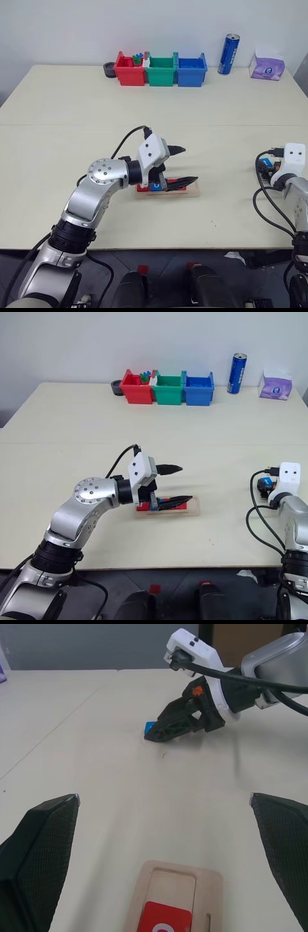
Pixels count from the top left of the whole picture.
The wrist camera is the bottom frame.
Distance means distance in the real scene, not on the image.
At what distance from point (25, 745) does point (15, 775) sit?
7.1 centimetres

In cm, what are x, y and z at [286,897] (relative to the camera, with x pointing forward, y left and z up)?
(8.0, -4.2, -3.8)

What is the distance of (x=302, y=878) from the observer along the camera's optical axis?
7.3cm

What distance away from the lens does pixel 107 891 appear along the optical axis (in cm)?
18.4

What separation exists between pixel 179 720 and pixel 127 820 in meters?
0.140

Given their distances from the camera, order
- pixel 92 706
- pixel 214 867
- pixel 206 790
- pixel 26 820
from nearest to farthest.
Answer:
pixel 26 820
pixel 214 867
pixel 206 790
pixel 92 706

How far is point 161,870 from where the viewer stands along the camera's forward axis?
19.1cm

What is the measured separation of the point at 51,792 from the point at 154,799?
11.4 cm

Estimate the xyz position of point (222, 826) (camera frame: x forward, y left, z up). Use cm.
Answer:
(22.3, -6.0, -4.2)

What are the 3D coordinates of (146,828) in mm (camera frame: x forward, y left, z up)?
(227, 7, -45)

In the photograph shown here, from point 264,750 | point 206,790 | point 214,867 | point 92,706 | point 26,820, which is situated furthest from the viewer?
point 92,706

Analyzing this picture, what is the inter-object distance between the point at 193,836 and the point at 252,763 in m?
0.123

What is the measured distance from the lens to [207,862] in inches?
7.75

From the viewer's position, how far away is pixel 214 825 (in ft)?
0.734

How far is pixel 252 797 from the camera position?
106 mm

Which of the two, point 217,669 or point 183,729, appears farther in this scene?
point 183,729

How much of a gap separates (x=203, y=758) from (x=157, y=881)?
0.162 m

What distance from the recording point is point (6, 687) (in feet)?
1.868

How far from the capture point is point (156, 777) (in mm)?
281

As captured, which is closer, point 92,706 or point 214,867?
point 214,867

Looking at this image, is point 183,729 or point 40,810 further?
point 183,729

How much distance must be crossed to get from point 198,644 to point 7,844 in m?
0.263

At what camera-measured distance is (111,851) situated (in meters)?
0.210
